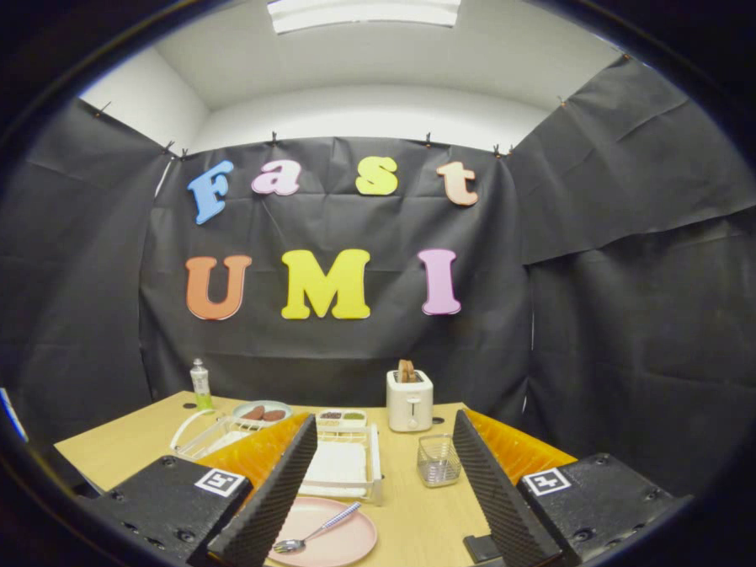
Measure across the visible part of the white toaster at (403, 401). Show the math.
Actual size: about 12.6 cm
Edges: (386, 401), (432, 401)
Apparent size = 432 - 386 = 46 px
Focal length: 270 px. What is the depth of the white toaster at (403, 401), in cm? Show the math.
Distance from the camera = focal length * actual size / apparent size = 270 * 12.6 / 46 = 74.0 cm
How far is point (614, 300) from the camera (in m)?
0.627
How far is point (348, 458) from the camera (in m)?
0.522
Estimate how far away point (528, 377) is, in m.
1.078
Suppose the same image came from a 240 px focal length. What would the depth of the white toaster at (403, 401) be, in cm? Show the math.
Distance from the camera = focal length * actual size / apparent size = 240 * 12.6 / 46 = 65.7 cm
